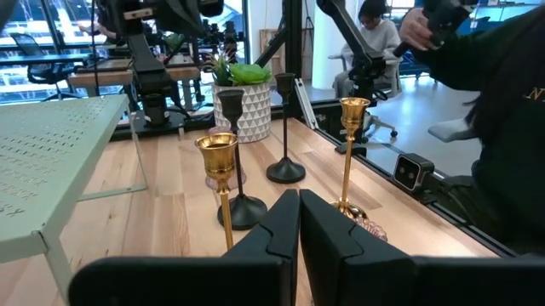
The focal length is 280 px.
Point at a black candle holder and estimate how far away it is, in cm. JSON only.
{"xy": [286, 172], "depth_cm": 46.9}
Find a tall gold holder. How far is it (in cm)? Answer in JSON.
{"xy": [216, 144], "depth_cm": 20.9}
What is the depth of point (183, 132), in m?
0.69
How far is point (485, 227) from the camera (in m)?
0.35
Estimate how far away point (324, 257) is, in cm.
7.1
